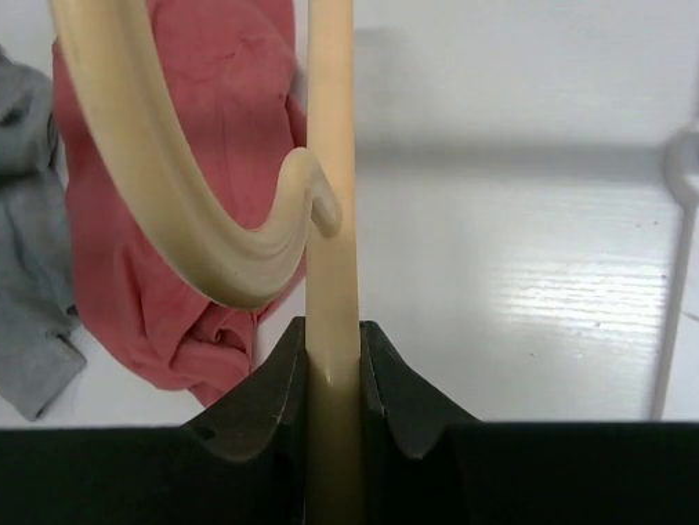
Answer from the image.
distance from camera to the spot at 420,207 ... 36 cm
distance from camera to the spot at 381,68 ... 38 cm
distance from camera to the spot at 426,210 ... 36 cm
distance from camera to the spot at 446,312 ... 35 cm
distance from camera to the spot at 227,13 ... 39 cm
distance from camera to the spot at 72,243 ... 36 cm
